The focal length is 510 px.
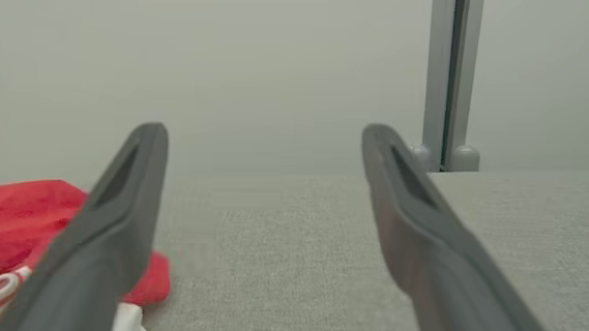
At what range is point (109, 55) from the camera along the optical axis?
722 mm

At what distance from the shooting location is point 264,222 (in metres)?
0.40

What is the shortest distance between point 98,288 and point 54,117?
0.78 metres

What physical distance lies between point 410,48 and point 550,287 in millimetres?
450

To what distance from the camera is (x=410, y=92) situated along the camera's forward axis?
738 millimetres

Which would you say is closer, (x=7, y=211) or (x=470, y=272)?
(x=470, y=272)

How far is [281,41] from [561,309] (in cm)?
50.5

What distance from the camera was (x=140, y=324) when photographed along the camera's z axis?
29.2cm

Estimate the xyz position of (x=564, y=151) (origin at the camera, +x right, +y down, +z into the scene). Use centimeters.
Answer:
(40.5, -2.1, 77.9)

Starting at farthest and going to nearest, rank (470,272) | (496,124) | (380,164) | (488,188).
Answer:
1. (496,124)
2. (488,188)
3. (380,164)
4. (470,272)

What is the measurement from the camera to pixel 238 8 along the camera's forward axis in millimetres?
683

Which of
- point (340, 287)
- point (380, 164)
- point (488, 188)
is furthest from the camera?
point (488, 188)

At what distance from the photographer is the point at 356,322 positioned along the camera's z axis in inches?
12.02

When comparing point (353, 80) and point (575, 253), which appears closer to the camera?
point (575, 253)

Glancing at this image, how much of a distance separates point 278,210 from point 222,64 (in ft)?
1.21

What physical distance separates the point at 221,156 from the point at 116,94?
0.18 metres

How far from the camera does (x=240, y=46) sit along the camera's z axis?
70.9 centimetres

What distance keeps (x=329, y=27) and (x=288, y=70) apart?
0.09 m

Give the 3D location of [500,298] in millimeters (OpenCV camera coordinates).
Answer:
(27, 17, 70)

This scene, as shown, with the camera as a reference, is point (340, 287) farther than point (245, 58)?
No

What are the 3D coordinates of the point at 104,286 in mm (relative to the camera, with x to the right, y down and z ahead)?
(-29, 18, 78)

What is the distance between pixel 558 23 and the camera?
685 millimetres

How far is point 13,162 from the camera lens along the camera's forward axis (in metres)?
0.81
